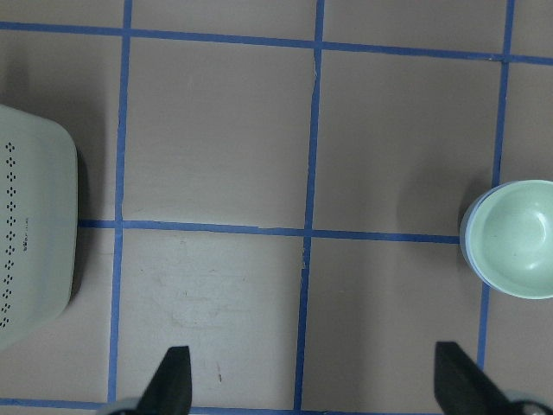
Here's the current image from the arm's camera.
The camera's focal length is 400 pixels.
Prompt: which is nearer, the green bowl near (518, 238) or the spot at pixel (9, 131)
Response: I'd say the spot at pixel (9, 131).

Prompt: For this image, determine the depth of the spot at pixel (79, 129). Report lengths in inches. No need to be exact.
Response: Maybe 20 inches.

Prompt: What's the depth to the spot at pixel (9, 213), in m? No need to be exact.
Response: It's 0.37 meters away.

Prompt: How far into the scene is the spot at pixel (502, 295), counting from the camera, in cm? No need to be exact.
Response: Maybe 53 centimeters.

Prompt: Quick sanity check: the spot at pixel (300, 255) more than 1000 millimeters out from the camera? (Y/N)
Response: N

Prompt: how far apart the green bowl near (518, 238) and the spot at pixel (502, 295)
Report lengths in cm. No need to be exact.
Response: About 8 centimeters.

